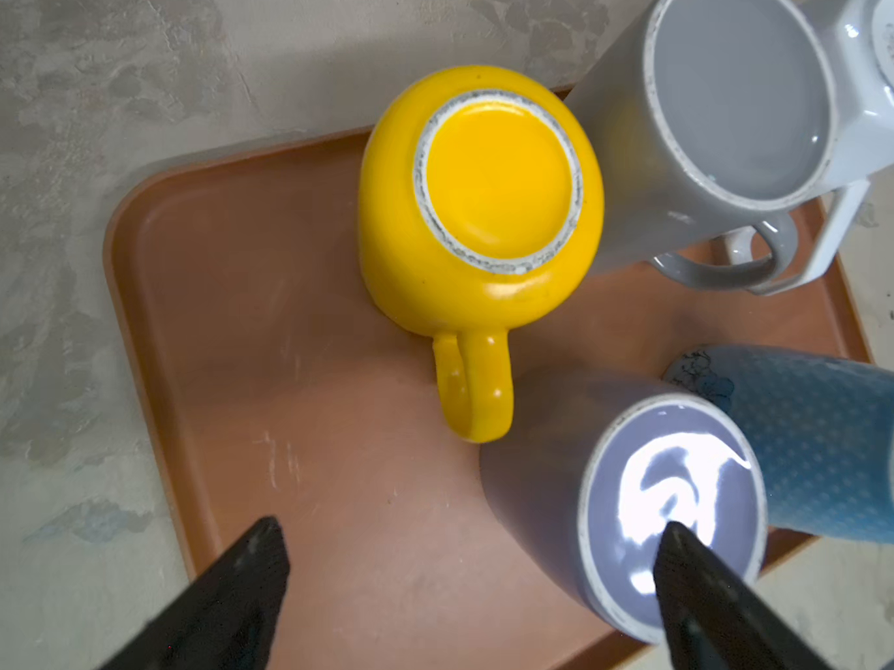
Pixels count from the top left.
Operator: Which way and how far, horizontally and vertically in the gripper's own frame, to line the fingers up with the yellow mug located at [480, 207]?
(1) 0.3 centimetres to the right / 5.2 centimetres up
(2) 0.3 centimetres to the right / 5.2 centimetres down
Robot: 1
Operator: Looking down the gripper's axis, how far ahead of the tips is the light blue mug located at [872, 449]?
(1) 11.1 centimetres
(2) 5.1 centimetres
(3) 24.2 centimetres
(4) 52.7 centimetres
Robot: 2
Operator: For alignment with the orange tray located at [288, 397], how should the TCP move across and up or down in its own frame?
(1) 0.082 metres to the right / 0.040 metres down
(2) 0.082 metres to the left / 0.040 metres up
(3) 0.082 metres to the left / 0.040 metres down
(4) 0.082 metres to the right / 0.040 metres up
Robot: 3
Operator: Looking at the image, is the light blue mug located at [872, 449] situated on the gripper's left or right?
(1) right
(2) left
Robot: 1
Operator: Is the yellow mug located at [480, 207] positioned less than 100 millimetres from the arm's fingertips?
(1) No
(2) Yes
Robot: 2
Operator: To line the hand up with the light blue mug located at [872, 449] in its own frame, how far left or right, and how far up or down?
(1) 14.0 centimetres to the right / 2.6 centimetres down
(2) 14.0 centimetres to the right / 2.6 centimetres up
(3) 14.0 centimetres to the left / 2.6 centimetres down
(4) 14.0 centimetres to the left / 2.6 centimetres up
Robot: 1
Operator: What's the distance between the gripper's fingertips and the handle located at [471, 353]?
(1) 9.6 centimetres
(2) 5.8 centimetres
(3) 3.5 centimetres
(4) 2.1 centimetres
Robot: 2
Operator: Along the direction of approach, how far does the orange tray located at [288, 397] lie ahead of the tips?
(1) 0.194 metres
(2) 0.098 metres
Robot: 2
